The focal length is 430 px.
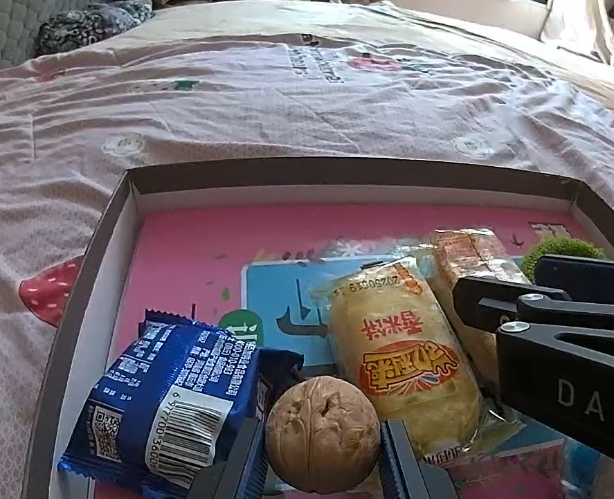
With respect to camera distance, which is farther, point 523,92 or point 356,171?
point 523,92

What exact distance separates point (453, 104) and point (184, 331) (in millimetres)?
357

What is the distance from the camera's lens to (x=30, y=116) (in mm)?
378

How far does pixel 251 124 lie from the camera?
33.2 cm

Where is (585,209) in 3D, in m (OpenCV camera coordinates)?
(0.195, -0.036, 0.257)

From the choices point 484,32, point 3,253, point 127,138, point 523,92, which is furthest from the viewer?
point 484,32

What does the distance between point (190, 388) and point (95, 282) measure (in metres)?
0.078

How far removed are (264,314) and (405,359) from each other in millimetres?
74

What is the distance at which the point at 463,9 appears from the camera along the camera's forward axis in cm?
224.6

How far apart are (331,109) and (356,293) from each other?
23.9 cm

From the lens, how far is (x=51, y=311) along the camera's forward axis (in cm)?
18.7

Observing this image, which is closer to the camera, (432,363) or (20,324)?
(432,363)

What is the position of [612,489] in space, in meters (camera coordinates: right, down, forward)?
(0.094, 0.069, 0.090)

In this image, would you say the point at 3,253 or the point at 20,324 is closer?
the point at 20,324

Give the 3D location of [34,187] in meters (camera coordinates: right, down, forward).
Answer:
(-0.201, -0.054, 0.270)

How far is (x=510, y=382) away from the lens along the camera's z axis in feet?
0.282

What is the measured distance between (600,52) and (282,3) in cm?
203.1

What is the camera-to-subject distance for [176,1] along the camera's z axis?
4.307 feet

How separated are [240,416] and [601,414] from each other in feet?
0.333

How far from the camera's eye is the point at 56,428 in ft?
0.391

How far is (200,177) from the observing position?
24.1 cm

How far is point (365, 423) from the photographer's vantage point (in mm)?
105

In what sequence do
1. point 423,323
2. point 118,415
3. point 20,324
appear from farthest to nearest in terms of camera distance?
point 20,324, point 423,323, point 118,415
